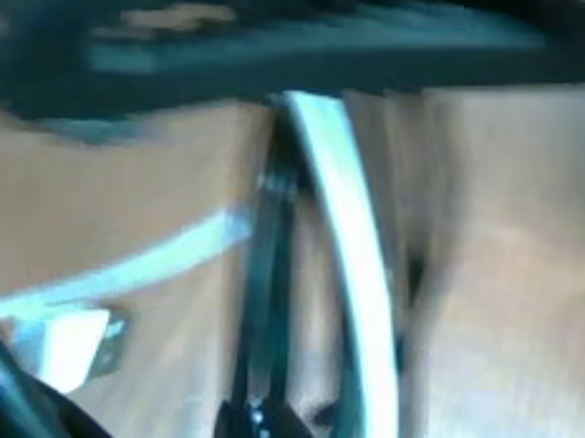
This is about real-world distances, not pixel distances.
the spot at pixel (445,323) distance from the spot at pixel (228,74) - 0.313 meters
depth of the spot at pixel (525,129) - 0.439 meters
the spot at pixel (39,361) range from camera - 0.311 meters
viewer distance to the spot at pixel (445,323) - 0.388 meters
